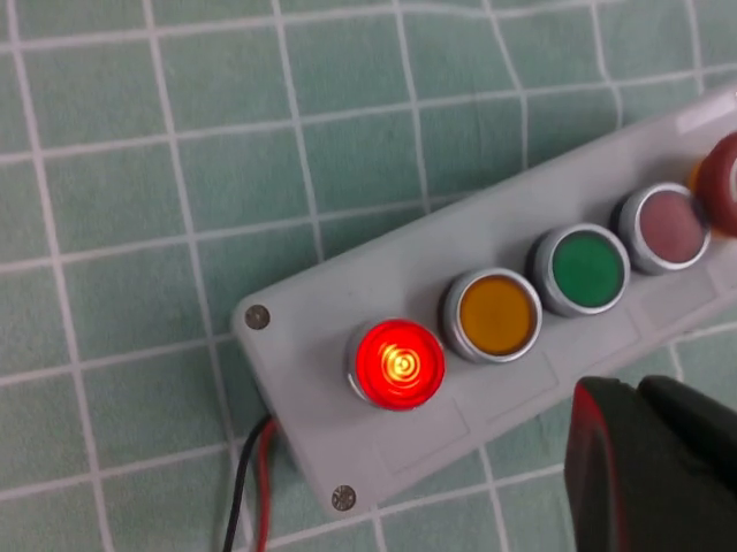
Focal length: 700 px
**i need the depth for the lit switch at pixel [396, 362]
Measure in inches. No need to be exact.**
7

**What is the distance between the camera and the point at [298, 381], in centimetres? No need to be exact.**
20

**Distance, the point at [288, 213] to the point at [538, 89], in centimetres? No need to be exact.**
12

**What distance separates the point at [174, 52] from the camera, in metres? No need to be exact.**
0.26

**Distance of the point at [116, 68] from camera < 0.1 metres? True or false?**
false

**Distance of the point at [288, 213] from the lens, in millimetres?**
265

